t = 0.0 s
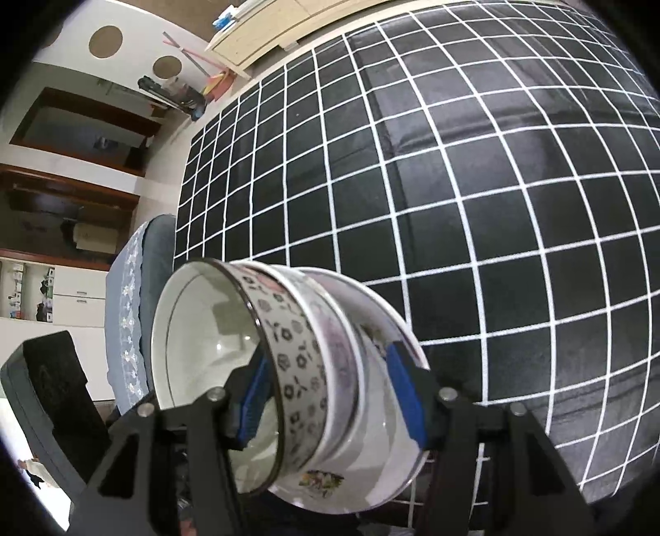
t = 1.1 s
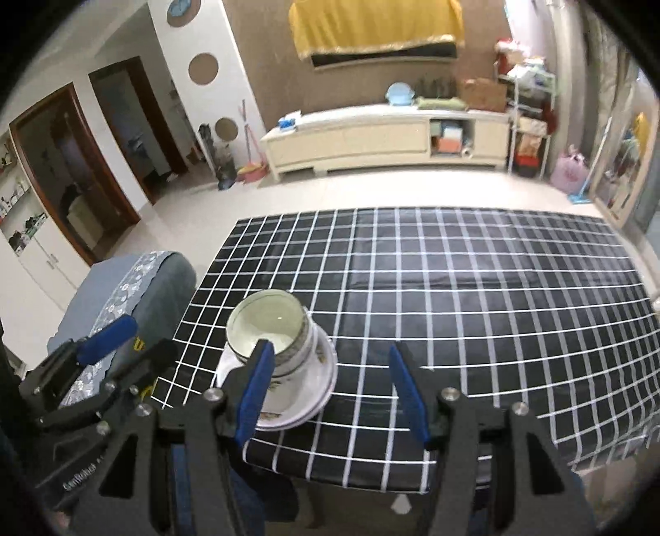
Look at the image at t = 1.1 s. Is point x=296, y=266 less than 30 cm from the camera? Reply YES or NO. NO
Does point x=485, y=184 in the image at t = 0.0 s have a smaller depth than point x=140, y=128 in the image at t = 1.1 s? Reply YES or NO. YES
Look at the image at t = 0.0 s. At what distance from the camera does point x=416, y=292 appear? 20.6 cm
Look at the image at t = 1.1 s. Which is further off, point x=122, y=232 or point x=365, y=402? point x=122, y=232
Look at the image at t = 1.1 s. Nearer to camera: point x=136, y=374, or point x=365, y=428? point x=136, y=374
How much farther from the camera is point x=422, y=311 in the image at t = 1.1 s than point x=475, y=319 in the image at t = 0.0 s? 24.9 cm
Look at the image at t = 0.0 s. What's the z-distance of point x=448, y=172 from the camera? 19.6 cm
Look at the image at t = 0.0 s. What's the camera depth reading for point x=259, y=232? 31.2 cm
